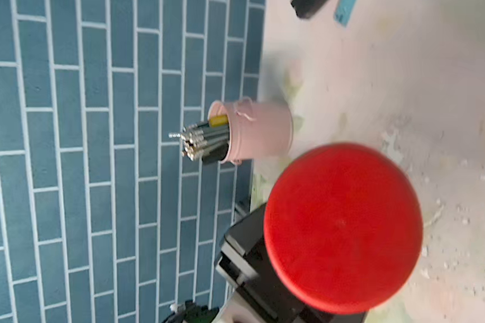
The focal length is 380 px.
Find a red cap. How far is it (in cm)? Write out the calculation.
Location: (344, 227)
Opposite edges: (265, 237), (422, 219)
Apparent size = √((422 - 265)² + (237 - 219)²) = 158 px
Actual size ≈ 6.1 cm
Distance from the camera = focal length × actual size / apparent size = 380 × 6.1 / 158 = 14.7 cm
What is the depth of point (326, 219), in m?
0.15
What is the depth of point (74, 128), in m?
0.62
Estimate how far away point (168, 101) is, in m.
0.69
